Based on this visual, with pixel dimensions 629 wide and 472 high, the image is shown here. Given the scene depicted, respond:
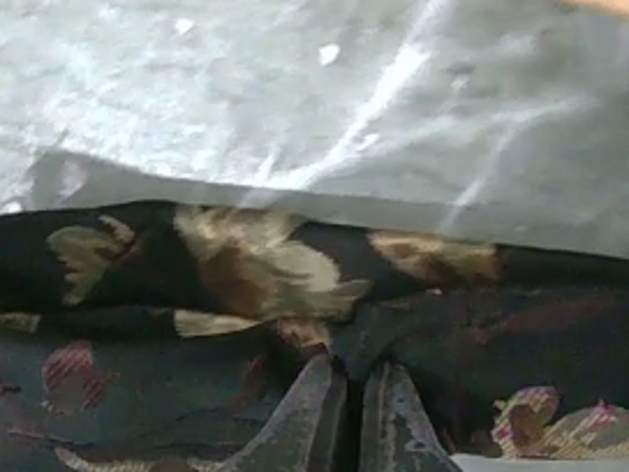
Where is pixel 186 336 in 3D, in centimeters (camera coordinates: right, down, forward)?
(-2.0, 1.6, 16.4)

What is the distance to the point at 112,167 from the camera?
0.551ft

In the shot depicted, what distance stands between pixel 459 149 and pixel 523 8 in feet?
0.076

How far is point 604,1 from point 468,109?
5.6 centimetres

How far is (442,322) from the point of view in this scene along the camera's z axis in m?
0.151

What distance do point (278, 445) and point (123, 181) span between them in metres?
0.075

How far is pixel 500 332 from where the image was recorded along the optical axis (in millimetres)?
150

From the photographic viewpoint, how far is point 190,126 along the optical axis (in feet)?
0.533

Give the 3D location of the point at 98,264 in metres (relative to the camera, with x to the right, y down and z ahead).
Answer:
(-0.035, 0.005, 0.166)

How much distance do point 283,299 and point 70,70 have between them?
0.163ft

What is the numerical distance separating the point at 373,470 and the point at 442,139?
6.8 centimetres

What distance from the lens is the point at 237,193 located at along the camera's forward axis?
16.5cm

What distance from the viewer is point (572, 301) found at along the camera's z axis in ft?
0.486

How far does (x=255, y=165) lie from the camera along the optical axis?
16.2 cm

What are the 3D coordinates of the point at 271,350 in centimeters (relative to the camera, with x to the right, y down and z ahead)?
(-0.6, 1.8, 15.8)

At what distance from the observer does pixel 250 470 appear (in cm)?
9.9

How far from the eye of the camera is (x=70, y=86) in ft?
0.541

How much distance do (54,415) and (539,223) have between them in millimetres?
83
